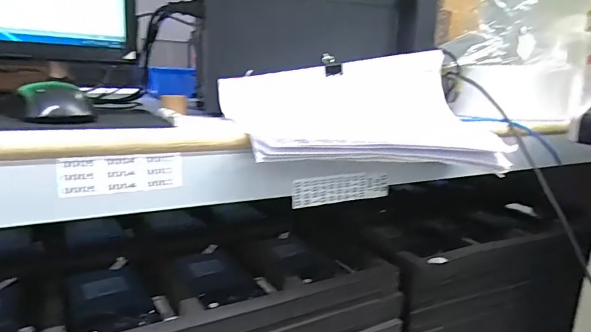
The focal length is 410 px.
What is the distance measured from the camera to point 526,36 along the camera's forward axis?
681mm

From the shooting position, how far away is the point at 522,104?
62.6cm

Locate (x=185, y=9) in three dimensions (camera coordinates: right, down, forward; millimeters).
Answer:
(-145, -206, 539)

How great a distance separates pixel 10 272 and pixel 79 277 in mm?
83

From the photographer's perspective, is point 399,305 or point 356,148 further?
point 399,305

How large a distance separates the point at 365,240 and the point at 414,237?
9.0 cm

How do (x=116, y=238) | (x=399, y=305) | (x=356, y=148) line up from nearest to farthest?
(x=356, y=148) → (x=399, y=305) → (x=116, y=238)

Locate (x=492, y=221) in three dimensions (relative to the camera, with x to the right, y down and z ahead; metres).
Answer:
(0.349, 0.099, 0.728)

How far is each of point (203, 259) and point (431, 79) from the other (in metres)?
0.380

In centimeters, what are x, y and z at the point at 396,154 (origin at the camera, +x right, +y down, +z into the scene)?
(9.8, -1.1, 40.2)

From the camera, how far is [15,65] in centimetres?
60.1

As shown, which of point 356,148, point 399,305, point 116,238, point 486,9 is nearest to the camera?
point 356,148

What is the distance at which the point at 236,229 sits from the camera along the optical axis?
0.650m

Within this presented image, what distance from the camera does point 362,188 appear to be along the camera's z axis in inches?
18.06

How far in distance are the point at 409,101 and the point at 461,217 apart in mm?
313

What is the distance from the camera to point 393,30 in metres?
0.567

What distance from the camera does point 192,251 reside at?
56.2cm

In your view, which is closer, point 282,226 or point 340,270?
point 340,270

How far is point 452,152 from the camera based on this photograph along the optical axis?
416 millimetres

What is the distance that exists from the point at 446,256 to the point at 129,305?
0.390m

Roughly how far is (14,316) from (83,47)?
1.292 feet

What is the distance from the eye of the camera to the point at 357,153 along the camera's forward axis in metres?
0.386

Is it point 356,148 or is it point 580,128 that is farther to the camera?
point 580,128
